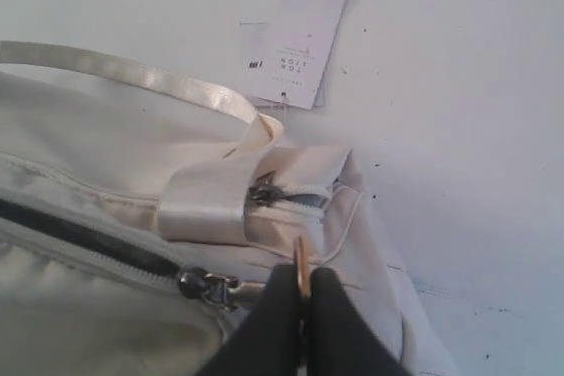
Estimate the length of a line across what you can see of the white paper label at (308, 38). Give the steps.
Physical span ≈ 5.0 cm
Opposite edges: (271, 27), (331, 46)
Span in pixels = √((331 − 271)² + (46 − 27)²) = 63 px
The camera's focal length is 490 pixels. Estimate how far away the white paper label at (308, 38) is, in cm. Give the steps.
Depth = focal length × physical span ÷ span in pixels = 490 × 5.0 ÷ 63 = 38.9 cm
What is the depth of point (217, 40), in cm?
38.9
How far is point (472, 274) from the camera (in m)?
0.32
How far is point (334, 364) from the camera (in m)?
0.08
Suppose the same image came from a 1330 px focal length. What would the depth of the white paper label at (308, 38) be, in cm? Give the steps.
Depth = focal length × physical span ÷ span in pixels = 1330 × 5.0 ÷ 63 = 105.6 cm
